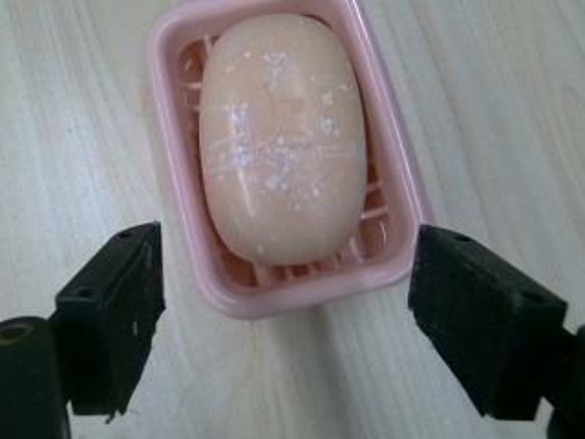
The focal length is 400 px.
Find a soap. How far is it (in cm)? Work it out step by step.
Pixel: (282, 138)
Edge pixels: (200, 139), (364, 139)
Apparent span = 364 − 200 = 164 px
True span ≈ 5.6 cm
Distance = focal length × true span / apparent span = 400 × 5.6 / 164 = 13.7 cm
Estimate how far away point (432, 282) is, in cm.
8.7
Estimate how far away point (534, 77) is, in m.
0.175
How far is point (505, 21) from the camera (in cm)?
17.8
